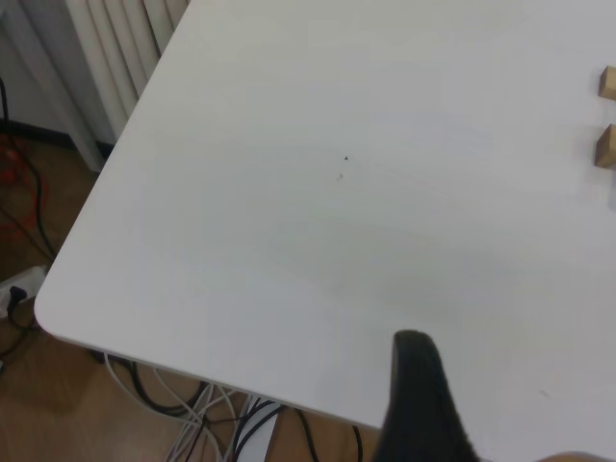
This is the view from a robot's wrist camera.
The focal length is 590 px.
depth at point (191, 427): 143 centimeters
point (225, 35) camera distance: 65 centimeters
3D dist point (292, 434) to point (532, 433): 102 centimeters
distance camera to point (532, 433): 46 centimeters
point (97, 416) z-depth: 147 centimeters
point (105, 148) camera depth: 179 centimeters
